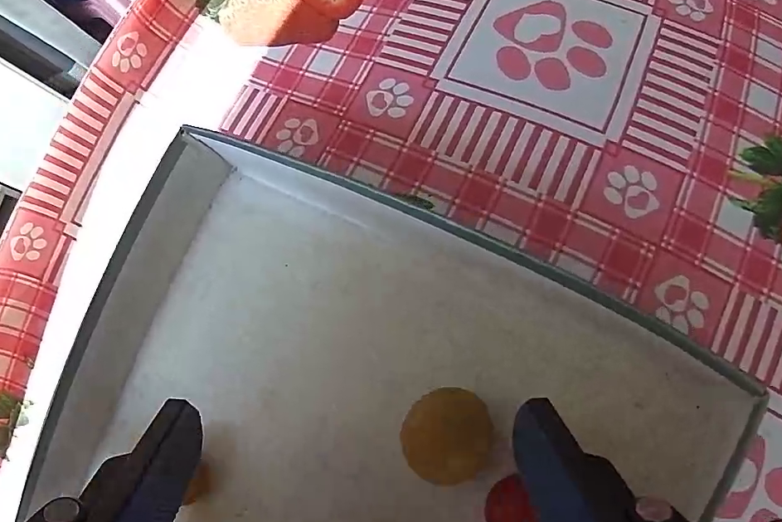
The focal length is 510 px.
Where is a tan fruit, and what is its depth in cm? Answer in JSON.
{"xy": [445, 436], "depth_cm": 13.2}
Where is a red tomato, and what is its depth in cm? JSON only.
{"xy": [514, 510], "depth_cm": 12.5}
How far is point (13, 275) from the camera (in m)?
0.190
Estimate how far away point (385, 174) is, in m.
0.186
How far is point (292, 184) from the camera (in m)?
0.184
